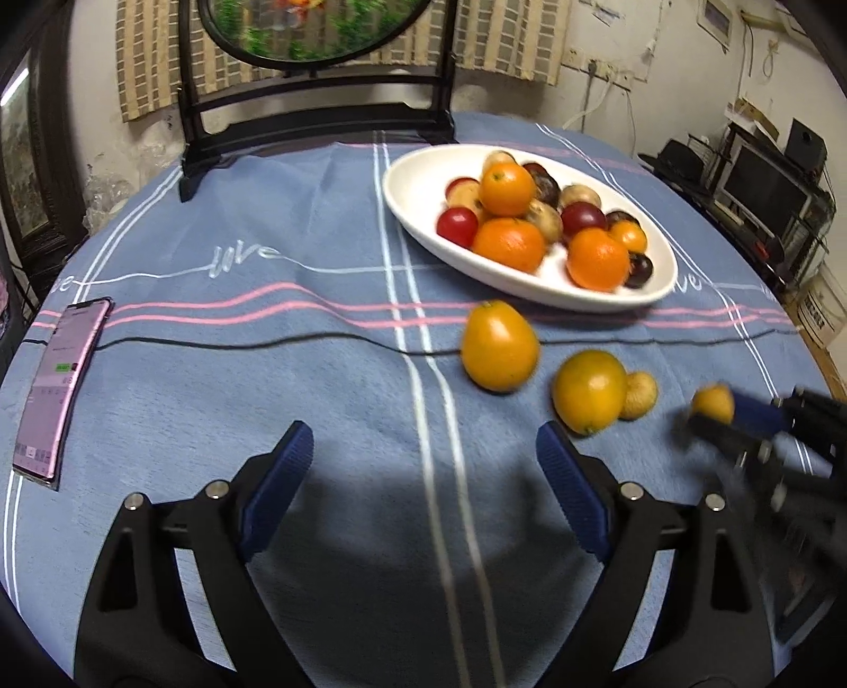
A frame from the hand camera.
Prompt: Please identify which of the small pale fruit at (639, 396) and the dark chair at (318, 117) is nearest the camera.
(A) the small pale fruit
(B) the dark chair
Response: (A) the small pale fruit

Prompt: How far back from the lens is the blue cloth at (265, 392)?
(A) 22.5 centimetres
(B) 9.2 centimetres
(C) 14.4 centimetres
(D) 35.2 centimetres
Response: (C) 14.4 centimetres

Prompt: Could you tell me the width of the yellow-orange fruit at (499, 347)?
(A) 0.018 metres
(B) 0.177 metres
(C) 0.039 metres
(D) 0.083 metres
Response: (C) 0.039 metres

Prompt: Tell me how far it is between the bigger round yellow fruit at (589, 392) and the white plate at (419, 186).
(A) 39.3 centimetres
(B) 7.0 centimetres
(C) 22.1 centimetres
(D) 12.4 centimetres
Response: (C) 22.1 centimetres

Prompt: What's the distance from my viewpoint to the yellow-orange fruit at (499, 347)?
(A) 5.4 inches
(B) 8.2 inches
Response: (A) 5.4 inches

